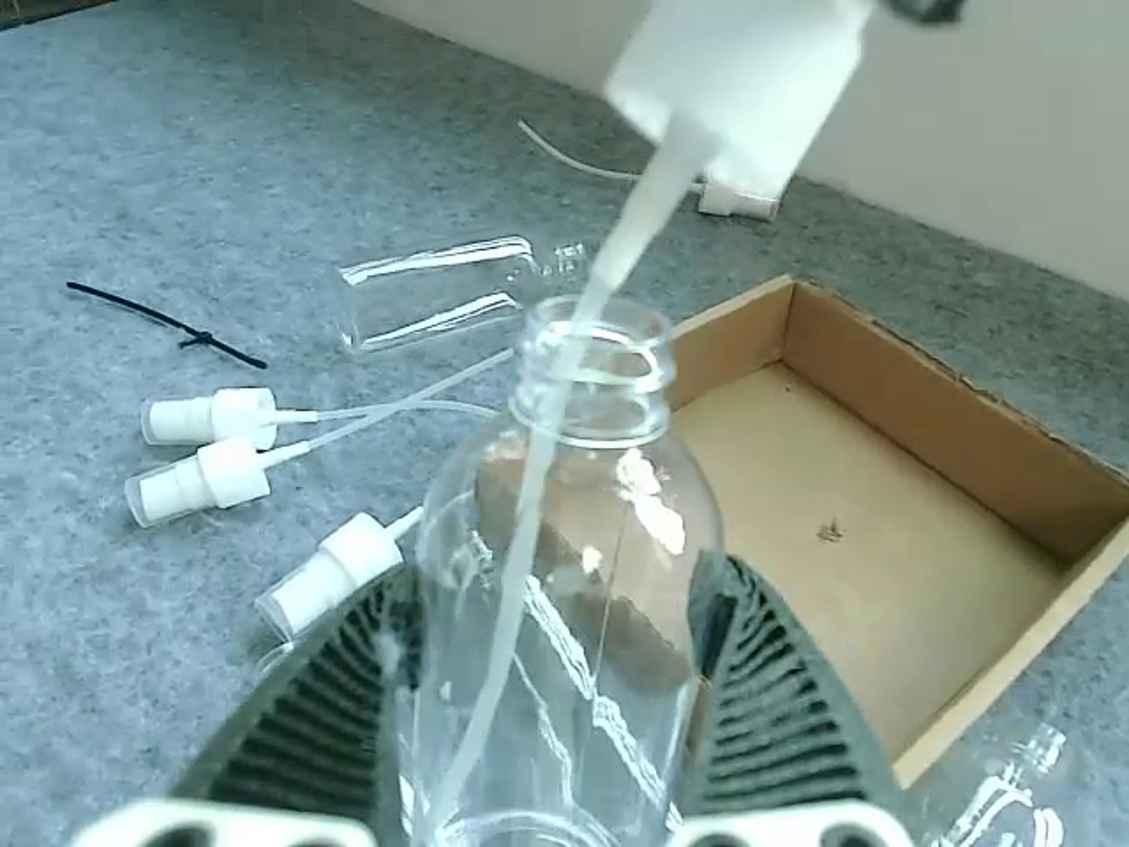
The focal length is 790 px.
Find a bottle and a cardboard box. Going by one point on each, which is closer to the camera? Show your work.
Bottle: at (583, 754), depth ≈ 10.8 cm
Cardboard box: at (927, 528), depth ≈ 28.8 cm
Comparison: 10.8 < 28.8
Closer: bottle
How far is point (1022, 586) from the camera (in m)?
0.272
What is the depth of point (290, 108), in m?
0.483
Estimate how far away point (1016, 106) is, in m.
0.388
